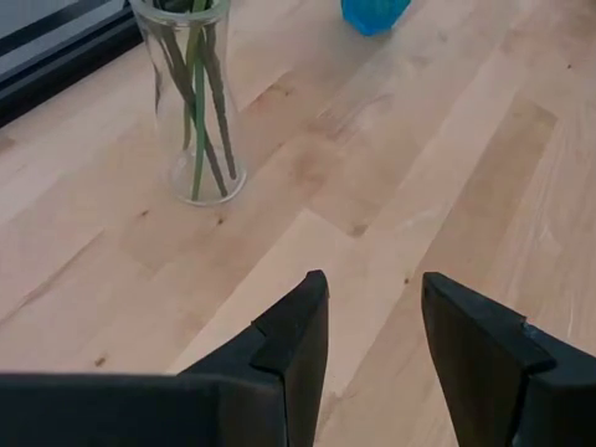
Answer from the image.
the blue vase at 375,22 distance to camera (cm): 40.2
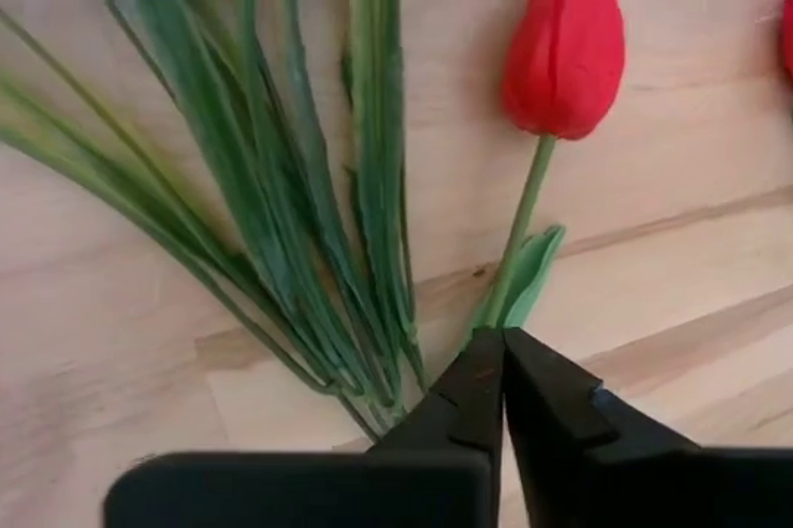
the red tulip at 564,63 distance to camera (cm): 13.1
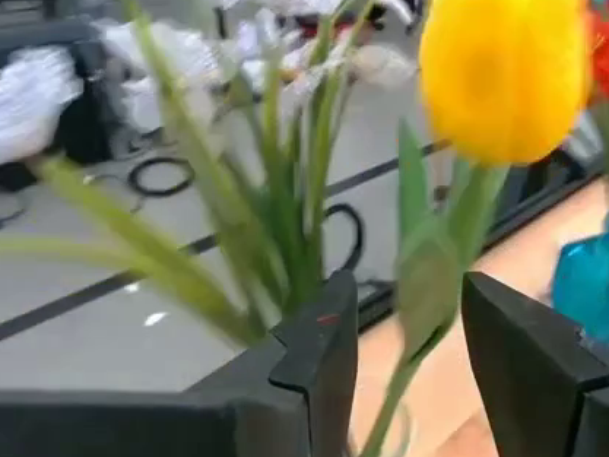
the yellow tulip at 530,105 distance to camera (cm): 9.7
